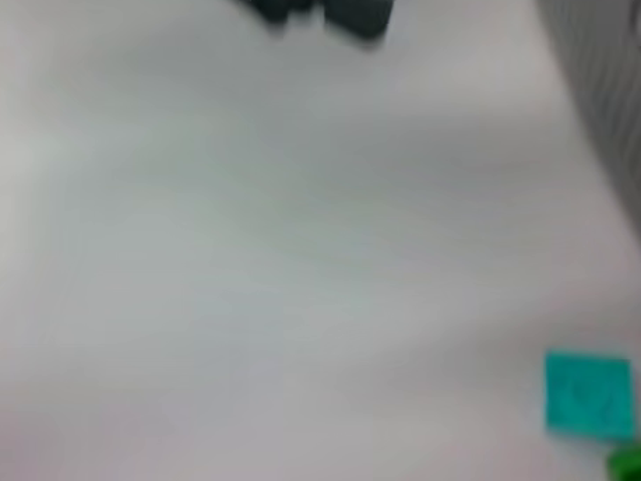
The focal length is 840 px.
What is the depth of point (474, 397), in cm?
35.3
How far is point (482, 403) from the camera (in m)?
0.350
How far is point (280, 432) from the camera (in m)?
0.361
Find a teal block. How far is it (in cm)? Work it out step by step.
Pixel: (588, 393)
Opposite edges: (590, 354), (590, 438)
Size in pixels = 438 - 354 = 84 px
Real size ~ 3.3 cm
Depth = focal length * real size / size in pixels = 840 * 3.3 / 84 = 33.0 cm
